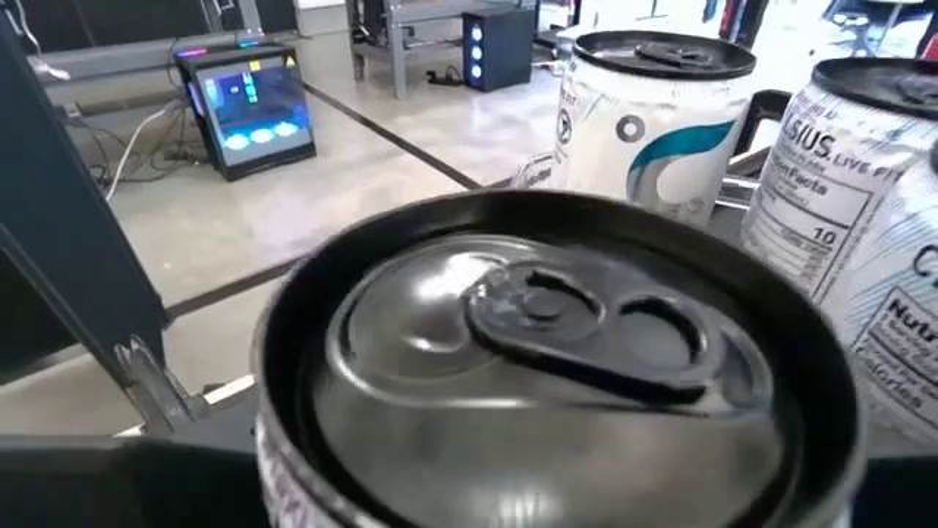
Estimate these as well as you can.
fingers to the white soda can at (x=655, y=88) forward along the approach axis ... 4 centimeters
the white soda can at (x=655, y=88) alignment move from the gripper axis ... right 4 centimeters, up 6 centimeters
